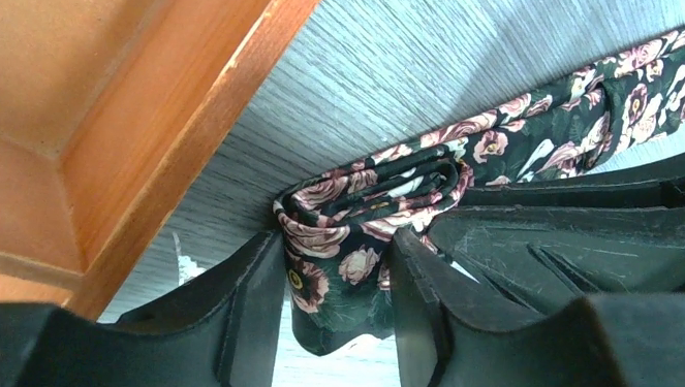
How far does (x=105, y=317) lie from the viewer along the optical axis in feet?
0.422

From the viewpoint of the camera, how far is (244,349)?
0.277 ft

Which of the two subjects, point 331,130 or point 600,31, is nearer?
point 331,130

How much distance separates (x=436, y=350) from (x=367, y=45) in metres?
0.098

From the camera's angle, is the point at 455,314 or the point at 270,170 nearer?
the point at 455,314

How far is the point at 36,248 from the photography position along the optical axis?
65mm

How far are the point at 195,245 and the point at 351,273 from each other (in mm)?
48

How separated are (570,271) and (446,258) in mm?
42

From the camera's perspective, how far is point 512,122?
7.38 inches

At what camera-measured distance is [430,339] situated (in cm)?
7.3

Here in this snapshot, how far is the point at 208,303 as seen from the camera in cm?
8.2

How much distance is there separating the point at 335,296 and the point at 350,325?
13 millimetres

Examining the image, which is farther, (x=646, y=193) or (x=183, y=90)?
(x=646, y=193)

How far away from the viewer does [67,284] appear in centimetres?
6.7

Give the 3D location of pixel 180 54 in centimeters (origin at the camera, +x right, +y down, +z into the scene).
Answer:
(-2.9, -2.5, 7.9)

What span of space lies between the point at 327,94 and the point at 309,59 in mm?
13

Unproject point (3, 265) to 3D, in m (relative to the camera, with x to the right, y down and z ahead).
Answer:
(-0.046, 0.010, 0.060)

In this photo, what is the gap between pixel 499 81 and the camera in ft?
0.594

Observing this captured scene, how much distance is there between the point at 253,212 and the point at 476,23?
103 millimetres

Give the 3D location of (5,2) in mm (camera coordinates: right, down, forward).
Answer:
(-63, -36, 82)

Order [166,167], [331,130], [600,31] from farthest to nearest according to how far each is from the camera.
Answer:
[600,31] → [331,130] → [166,167]

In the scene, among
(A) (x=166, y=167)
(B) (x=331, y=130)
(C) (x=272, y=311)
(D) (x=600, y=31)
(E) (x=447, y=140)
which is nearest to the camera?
(A) (x=166, y=167)

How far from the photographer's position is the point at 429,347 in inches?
2.95
